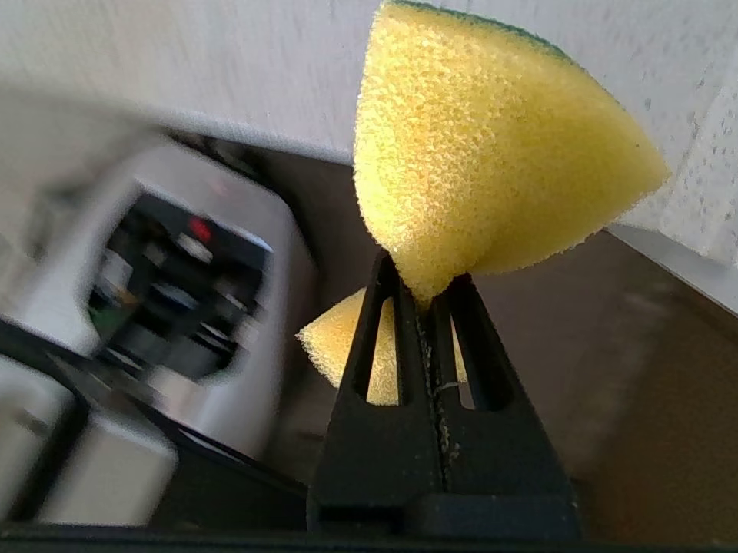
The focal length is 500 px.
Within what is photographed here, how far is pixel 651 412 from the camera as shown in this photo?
3.895 feet

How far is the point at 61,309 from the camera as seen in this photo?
0.970 m

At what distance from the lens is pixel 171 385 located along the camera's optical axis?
3.599 ft

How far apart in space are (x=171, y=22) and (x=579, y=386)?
125.0cm

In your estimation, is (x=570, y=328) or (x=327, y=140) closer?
(x=327, y=140)

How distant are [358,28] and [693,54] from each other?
0.492 ft

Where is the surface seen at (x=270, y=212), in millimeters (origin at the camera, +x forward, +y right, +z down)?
(911, -182, -120)

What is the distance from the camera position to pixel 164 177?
0.910m

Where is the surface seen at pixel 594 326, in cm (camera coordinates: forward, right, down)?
(121.3, 55.6, 12.1)

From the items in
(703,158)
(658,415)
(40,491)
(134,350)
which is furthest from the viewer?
(658,415)

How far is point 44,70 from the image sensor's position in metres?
0.236

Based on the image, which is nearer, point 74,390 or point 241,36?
point 241,36

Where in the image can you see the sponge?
[483,153]

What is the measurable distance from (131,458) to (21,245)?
38.14 inches

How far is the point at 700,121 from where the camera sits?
22.7cm

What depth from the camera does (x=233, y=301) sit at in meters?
1.053

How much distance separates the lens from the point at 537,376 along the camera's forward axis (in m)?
1.232

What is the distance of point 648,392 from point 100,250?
50.14 inches
